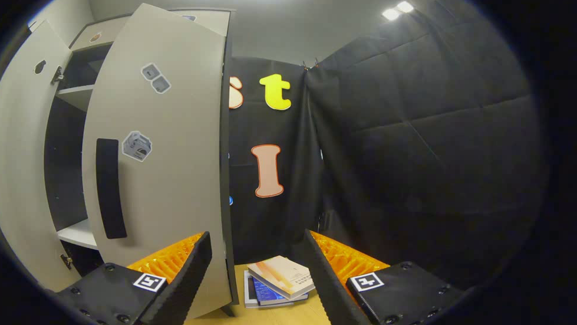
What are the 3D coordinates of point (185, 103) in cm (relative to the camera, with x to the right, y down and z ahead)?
(-20.5, -13.6, 32.2)

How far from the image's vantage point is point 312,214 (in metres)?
1.091

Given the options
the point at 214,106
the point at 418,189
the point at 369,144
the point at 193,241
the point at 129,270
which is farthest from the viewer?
the point at 369,144

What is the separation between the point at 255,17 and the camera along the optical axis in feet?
3.467

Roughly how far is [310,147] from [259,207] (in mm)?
498

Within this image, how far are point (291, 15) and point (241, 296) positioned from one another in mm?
2061

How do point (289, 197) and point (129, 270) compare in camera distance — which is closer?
point (129, 270)

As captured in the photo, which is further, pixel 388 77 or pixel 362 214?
pixel 362 214

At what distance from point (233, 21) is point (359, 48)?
0.707m

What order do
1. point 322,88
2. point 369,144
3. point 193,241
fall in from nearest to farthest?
point 193,241, point 369,144, point 322,88

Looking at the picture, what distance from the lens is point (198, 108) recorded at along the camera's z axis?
34.3cm

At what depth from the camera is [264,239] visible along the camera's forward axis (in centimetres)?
98.9

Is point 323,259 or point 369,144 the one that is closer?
point 323,259

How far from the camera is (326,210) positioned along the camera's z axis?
1103 mm

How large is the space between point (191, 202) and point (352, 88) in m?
0.899

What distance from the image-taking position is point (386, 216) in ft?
2.394

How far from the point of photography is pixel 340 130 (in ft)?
3.124

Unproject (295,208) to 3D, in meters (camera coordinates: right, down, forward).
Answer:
(0.048, 0.307, 1.083)

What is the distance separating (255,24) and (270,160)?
1183 mm

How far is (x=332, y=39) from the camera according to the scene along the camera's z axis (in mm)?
1128

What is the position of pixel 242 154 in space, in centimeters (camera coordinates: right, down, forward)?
(-23.8, -4.8, 95.7)

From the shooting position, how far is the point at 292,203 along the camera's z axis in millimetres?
1083

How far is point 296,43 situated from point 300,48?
5.7cm
